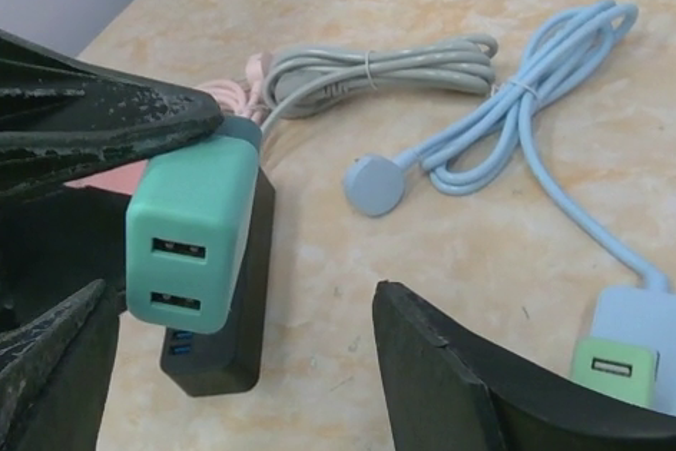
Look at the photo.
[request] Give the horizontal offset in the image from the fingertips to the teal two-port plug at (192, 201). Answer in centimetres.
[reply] left by 1.3 cm
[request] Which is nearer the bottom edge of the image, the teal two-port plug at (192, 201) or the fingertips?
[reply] the fingertips
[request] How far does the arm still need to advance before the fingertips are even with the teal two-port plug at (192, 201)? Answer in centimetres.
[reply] 1.2 cm
